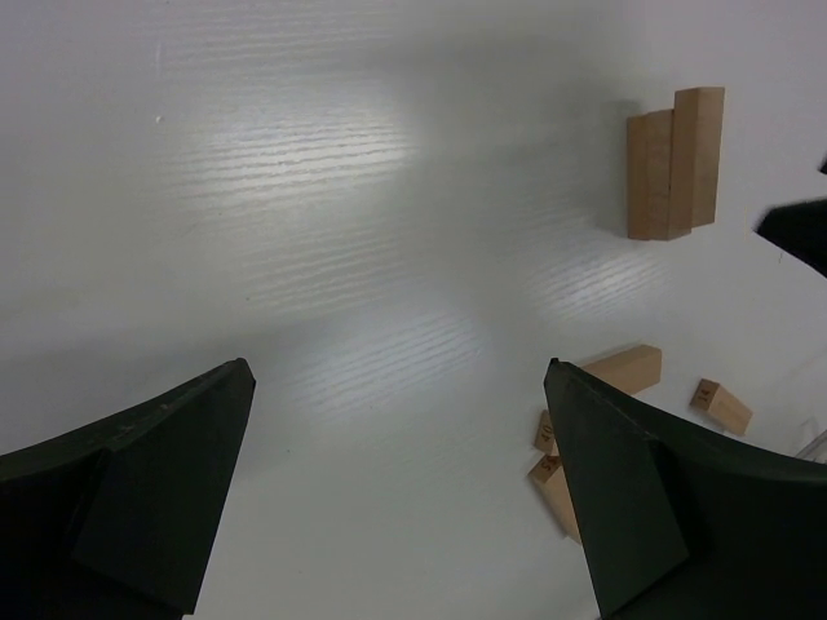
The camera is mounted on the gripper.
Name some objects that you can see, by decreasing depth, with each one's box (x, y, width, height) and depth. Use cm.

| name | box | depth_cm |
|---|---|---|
| wooden block | [690, 380, 63, 55] | 39.6 |
| wooden block | [583, 345, 80, 50] | 33.2 |
| wooden block | [627, 110, 64, 130] | 30.6 |
| wooden block | [671, 88, 54, 139] | 26.8 |

